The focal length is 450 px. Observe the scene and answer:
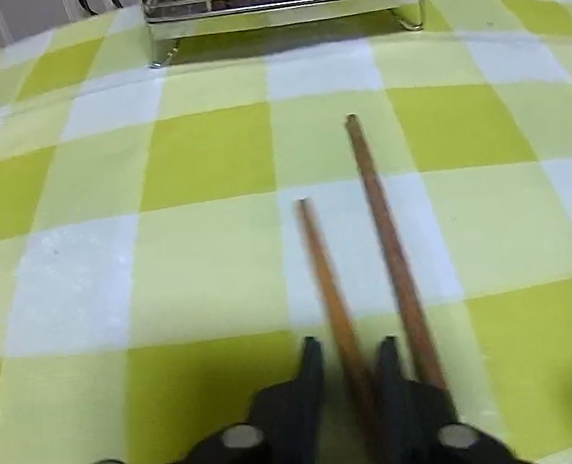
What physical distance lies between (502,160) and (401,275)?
0.243 feet

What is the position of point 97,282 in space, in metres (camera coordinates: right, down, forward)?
(-0.072, 0.018, 0.158)

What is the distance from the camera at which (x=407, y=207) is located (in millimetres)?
161

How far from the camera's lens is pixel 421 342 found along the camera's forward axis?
130 millimetres

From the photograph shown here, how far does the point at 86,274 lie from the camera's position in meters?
0.160

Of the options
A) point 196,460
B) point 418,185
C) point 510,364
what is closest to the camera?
point 196,460

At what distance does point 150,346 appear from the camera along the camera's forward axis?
0.140 m

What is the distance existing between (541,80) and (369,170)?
12.4 cm

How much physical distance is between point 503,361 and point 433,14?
0.737 feet

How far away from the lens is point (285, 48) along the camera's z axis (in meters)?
0.235

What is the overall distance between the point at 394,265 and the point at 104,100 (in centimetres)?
18.2

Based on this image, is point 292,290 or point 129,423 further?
point 292,290

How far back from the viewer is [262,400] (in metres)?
0.096

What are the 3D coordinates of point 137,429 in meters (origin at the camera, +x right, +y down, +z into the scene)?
(-0.048, 0.060, 0.124)

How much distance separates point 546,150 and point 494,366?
10.7 centimetres

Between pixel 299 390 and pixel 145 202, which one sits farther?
pixel 145 202

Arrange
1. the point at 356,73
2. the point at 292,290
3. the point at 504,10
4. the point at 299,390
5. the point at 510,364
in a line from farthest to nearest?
the point at 504,10
the point at 356,73
the point at 292,290
the point at 510,364
the point at 299,390

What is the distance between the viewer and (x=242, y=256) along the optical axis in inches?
6.17

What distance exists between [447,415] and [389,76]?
17.5cm

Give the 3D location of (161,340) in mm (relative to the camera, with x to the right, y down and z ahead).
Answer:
(-42, 35, 141)

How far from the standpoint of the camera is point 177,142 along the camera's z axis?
198mm

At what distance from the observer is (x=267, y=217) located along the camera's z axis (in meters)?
0.166
